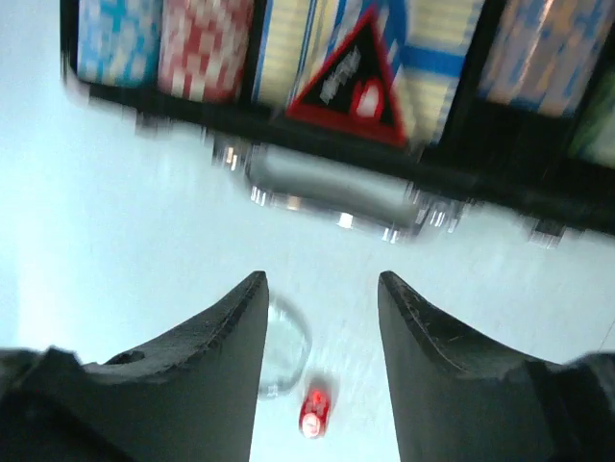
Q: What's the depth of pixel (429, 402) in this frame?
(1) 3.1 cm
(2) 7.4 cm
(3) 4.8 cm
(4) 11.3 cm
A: (2)
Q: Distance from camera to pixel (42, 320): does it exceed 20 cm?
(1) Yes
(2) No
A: (1)
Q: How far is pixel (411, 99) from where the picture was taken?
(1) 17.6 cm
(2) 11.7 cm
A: (1)
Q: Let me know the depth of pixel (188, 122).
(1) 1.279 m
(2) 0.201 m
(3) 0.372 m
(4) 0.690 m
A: (2)
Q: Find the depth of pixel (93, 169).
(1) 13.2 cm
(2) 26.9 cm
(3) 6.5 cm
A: (2)
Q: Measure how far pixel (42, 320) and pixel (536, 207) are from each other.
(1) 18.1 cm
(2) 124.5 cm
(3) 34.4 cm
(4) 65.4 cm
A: (3)
